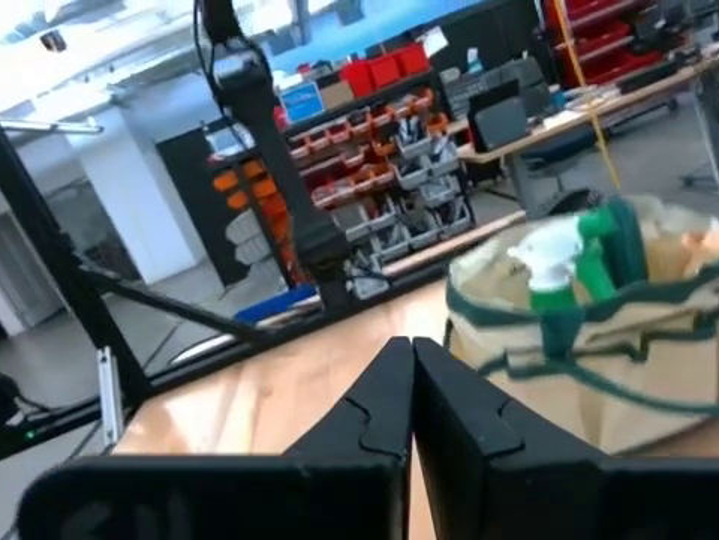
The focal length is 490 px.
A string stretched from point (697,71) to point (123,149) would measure 5.15 m.
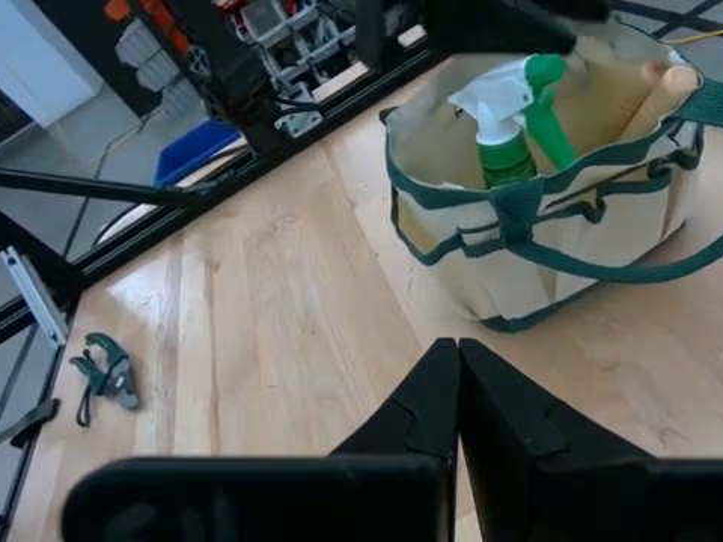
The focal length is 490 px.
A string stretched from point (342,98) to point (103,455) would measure 0.55 m.
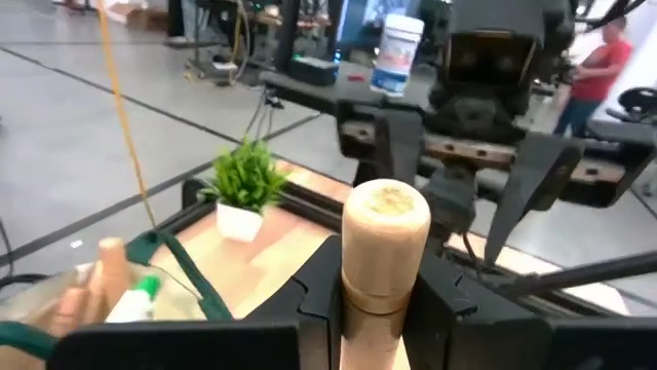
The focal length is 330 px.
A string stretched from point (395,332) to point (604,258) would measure 3.00 m.
